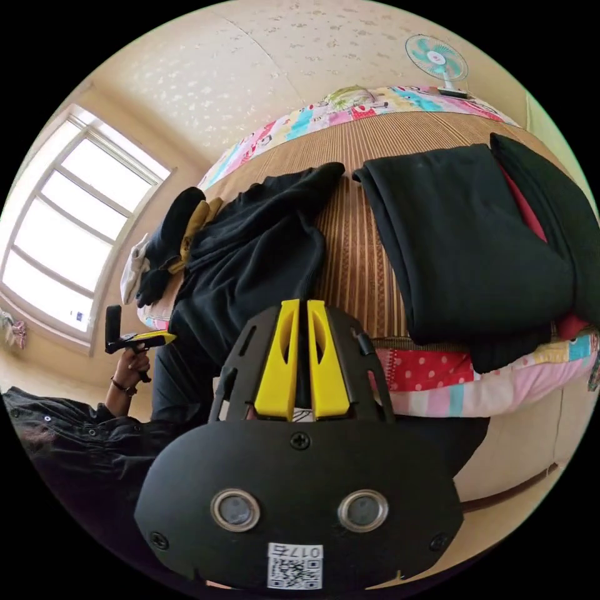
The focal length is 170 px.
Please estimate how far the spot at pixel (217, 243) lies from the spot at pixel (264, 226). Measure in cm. 15.9 centimetres
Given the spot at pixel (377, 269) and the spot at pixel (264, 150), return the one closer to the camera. the spot at pixel (377, 269)
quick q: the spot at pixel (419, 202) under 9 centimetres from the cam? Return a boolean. false
